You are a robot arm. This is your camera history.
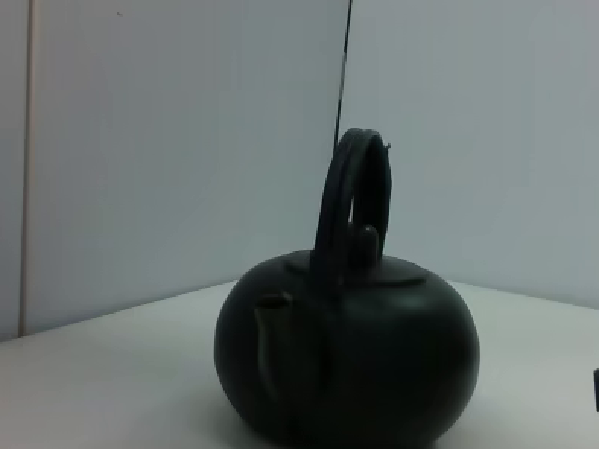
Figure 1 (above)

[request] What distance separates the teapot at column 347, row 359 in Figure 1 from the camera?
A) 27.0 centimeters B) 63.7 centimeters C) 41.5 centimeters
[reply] C)
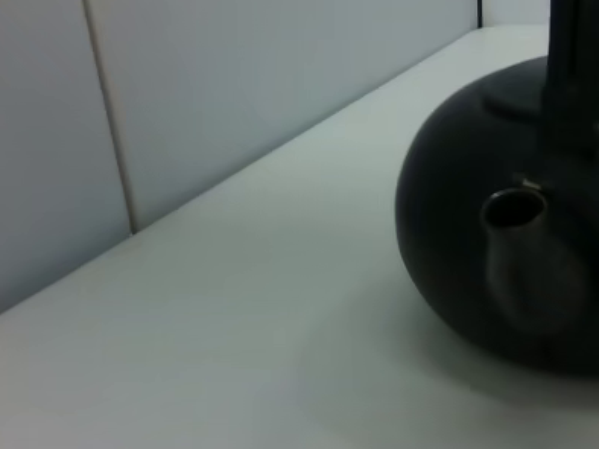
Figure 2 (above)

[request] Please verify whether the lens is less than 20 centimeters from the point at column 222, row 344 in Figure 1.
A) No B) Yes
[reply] A)
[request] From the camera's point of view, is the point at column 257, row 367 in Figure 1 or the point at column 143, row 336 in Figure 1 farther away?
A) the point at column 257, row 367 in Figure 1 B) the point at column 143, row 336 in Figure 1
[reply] B)
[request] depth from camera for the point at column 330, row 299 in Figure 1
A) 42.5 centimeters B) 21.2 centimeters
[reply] A)
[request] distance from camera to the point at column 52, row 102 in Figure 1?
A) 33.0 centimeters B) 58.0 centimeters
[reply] B)
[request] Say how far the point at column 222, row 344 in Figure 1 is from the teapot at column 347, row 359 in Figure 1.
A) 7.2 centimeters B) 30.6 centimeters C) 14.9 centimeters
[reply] A)
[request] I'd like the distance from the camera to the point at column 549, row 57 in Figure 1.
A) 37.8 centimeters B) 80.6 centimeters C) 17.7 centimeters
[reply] B)
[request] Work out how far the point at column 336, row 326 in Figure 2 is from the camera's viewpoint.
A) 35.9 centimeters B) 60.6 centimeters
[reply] A)
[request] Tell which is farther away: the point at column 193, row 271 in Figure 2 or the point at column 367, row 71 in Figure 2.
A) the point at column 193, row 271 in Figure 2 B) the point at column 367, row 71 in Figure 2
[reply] B)
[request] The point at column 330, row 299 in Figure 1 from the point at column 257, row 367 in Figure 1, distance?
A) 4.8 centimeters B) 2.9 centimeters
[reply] A)
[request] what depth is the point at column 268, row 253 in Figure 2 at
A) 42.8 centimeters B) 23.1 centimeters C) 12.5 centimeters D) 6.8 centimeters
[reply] A)
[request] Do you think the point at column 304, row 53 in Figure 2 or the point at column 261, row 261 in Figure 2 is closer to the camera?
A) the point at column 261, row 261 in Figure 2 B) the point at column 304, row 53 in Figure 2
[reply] A)
